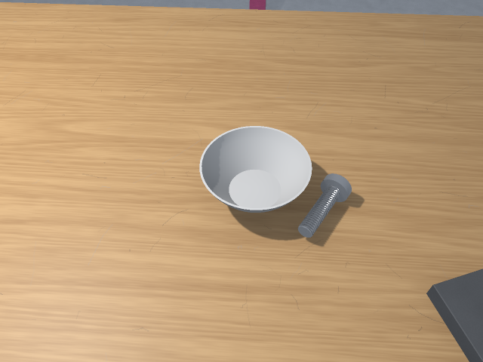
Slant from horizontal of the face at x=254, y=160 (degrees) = 53
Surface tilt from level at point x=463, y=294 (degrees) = 0
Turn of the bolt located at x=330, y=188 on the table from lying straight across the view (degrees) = 55
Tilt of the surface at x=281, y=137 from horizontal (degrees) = 64
